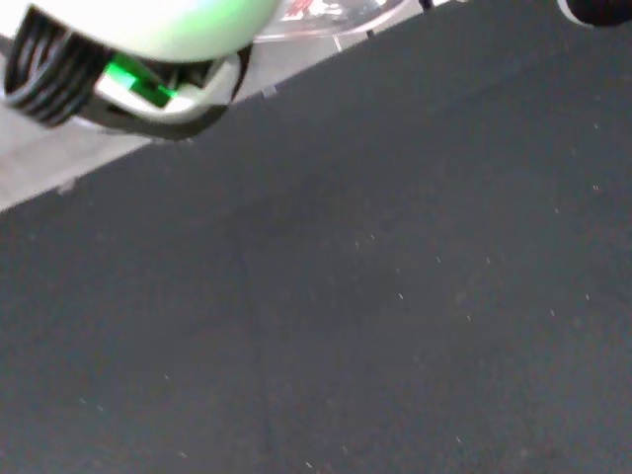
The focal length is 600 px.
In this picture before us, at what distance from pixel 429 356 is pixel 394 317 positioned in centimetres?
4.1

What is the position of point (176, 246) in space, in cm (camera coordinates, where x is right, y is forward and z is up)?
(-12.7, 53.7, -0.8)

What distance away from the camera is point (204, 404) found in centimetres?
34.5

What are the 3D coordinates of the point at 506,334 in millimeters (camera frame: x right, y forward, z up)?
(92, 297, -47)

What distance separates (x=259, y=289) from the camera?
42.3 centimetres

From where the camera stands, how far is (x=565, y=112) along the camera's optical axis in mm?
453

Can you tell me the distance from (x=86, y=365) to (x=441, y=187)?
28.4cm

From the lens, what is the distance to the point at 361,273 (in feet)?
1.276

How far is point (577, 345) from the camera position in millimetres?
275

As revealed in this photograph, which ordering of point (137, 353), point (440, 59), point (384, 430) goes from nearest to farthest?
point (384, 430) < point (137, 353) < point (440, 59)

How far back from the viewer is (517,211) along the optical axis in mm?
375

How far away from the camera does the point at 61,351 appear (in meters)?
0.465

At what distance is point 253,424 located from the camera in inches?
12.45

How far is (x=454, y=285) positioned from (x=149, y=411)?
0.635 ft

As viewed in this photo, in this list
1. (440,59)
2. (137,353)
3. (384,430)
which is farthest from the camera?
(440,59)

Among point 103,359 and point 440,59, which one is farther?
point 440,59

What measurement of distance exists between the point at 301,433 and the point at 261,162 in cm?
37.2

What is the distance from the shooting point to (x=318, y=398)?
1.027ft

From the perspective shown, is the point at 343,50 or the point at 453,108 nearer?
the point at 453,108

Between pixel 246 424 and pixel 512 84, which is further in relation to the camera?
pixel 512 84

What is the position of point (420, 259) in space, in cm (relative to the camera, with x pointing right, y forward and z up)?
(6.3, 37.6, -1.3)

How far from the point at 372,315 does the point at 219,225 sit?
228 millimetres

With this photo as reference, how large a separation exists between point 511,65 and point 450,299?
0.320 meters
